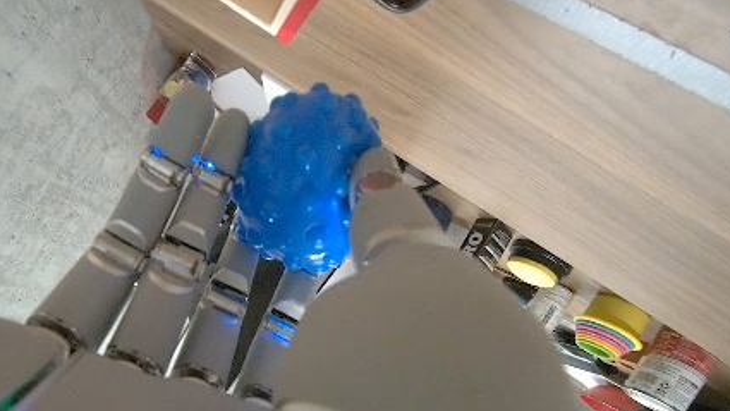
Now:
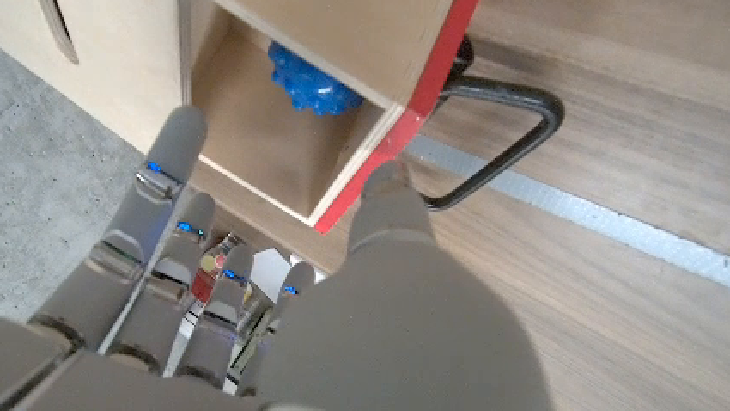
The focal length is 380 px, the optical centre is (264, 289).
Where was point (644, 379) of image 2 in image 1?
[582, 177]
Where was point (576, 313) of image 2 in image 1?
[534, 118]
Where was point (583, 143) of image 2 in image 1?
out of view
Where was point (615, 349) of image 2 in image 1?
[563, 151]
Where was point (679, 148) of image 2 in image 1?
out of view
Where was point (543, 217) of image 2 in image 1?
[518, 13]
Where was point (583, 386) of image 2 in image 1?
[531, 189]
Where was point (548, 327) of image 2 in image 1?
[509, 134]
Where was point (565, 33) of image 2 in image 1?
out of view
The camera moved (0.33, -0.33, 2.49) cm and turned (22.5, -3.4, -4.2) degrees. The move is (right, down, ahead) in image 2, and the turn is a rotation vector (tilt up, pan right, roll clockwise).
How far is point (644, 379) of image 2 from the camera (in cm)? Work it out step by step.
In image 1: (582, 177)
Lens distortion: small, but non-square pixels can throw off triangulation
Depth ~ 28.5 cm
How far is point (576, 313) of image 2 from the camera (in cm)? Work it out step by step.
In image 1: (534, 118)
Lens distortion: small, but non-square pixels can throw off triangulation
Depth ~ 28.1 cm
